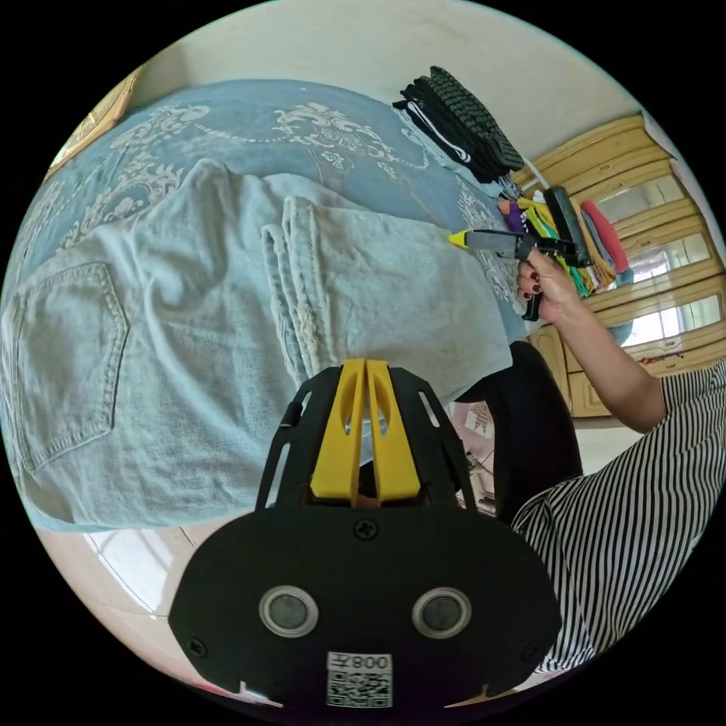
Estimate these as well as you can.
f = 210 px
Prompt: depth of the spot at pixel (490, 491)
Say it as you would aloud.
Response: one hundred seven centimetres

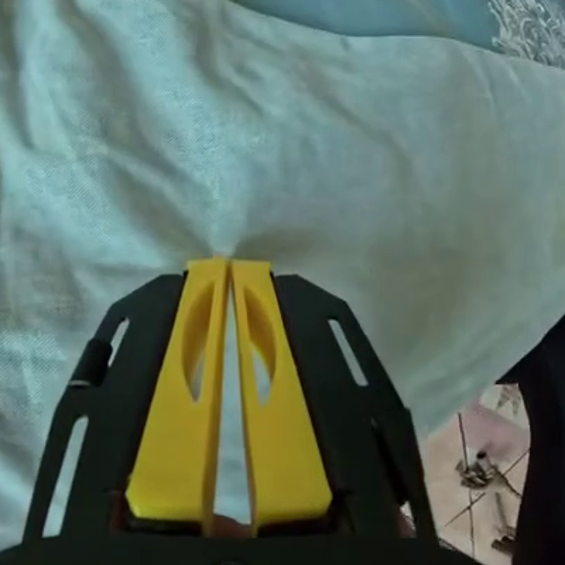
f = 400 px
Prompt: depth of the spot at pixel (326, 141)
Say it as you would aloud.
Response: twenty-two centimetres

